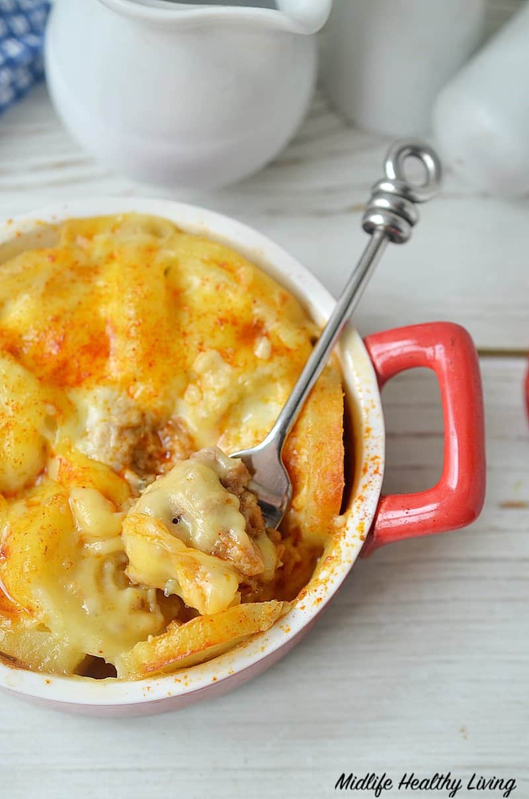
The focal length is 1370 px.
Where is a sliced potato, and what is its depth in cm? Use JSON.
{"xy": [317, 461], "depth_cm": 36.4}
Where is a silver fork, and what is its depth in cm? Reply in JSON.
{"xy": [382, 230], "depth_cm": 38.5}
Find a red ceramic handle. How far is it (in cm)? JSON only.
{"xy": [458, 430], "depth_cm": 36.4}
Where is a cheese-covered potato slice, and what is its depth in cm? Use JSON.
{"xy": [199, 639], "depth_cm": 33.6}
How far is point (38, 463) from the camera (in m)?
0.367
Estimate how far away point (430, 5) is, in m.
0.419
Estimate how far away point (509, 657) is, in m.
0.404
